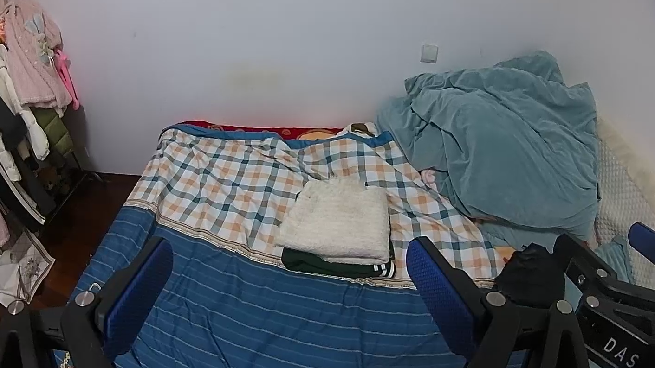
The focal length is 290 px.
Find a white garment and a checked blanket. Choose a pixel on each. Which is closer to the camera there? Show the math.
White garment: at (338, 219), depth ≈ 79.0 cm
Checked blanket: at (224, 188), depth ≈ 104.4 cm
Comparison: 79.0 < 104.4
Answer: white garment
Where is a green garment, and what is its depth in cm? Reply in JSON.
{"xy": [302, 261], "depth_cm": 75.0}
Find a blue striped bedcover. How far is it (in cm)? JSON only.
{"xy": [240, 343], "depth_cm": 58.7}
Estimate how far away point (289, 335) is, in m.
0.602
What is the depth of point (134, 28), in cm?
117.1
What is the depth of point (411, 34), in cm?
103.8
